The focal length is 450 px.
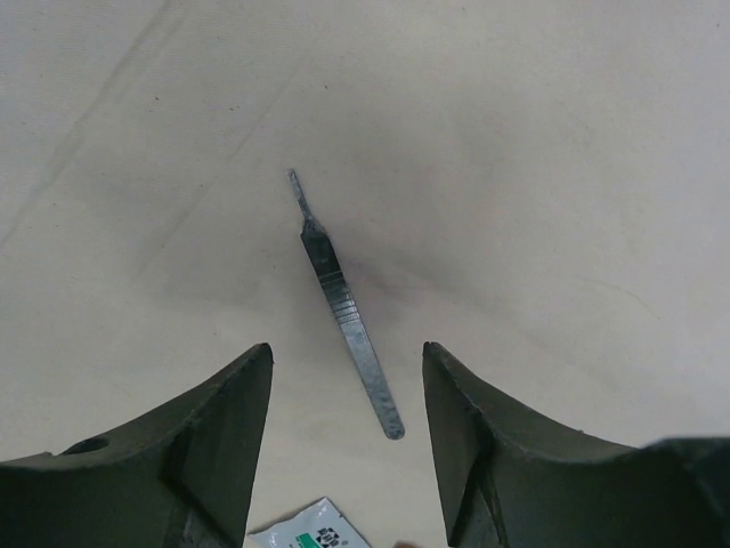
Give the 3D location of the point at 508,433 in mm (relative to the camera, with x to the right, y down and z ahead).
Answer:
(24, 27, 77)

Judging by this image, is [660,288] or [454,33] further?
[660,288]

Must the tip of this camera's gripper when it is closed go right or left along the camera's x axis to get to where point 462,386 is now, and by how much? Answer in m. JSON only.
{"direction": "right", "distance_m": 0.029}

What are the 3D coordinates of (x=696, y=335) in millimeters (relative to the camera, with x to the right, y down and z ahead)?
(138, 24, 188)

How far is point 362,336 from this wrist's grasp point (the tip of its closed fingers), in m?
0.026

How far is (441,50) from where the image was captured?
133mm

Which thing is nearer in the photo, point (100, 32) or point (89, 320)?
point (100, 32)

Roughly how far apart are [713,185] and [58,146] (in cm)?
22.1

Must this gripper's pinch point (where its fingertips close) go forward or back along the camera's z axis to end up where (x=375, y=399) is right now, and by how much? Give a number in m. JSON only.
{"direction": "forward", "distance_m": 0.040}

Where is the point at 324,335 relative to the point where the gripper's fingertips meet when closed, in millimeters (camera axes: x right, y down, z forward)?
(-10, -2, 24)

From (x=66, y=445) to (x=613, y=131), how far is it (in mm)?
244

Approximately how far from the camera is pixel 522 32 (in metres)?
0.132

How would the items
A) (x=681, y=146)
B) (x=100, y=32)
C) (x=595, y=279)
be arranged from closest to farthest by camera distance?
(x=100, y=32) < (x=681, y=146) < (x=595, y=279)

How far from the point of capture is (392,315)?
17.1cm

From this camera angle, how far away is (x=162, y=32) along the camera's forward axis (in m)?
0.125

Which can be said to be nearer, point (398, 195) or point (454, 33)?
point (454, 33)

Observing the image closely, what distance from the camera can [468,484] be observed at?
89 millimetres

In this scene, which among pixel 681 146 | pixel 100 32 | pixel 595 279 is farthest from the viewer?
pixel 595 279

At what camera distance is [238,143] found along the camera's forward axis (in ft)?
0.458

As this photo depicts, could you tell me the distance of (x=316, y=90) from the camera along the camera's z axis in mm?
135

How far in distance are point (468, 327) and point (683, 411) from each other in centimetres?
12.1

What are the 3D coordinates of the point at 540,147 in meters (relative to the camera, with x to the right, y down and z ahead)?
(0.056, -0.043, 0.148)

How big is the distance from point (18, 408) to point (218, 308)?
0.094 meters

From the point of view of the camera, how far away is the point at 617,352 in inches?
7.39

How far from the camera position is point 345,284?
6.45 inches

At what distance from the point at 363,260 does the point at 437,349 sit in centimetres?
4.3

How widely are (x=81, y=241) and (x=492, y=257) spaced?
5.65 inches
